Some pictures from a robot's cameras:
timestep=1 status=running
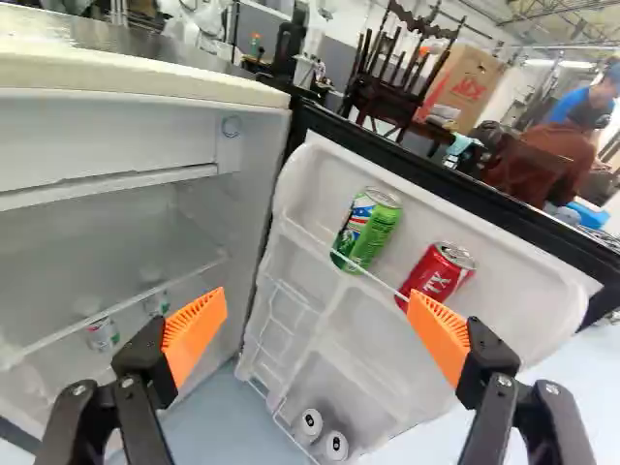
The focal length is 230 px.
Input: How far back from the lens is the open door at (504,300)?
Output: 289 millimeters
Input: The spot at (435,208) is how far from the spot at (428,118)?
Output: 2144 millimeters
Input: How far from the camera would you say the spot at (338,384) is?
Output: 482 millimeters
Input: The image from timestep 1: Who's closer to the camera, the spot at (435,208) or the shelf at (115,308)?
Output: the spot at (435,208)
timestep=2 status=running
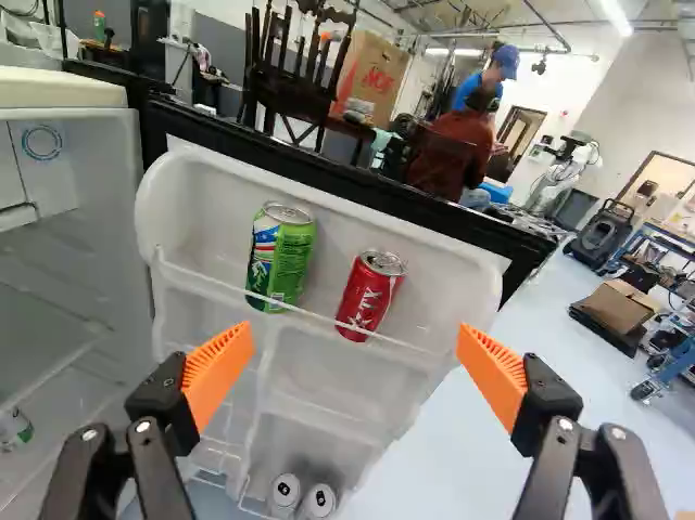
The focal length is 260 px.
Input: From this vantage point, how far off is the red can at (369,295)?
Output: 268 millimeters
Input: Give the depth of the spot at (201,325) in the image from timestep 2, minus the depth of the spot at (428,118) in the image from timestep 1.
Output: -1636 millimeters
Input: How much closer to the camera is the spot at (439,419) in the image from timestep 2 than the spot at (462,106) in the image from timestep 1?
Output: 1098 millimeters
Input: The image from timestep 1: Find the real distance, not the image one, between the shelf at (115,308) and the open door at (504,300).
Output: 608 millimeters
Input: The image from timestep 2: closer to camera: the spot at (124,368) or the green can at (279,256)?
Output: the green can at (279,256)
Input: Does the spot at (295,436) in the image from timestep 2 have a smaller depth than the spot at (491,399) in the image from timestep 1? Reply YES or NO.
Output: NO
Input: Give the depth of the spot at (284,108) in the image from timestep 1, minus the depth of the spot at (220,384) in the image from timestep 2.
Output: 211 millimeters
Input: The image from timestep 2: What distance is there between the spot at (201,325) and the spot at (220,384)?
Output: 264 millimeters
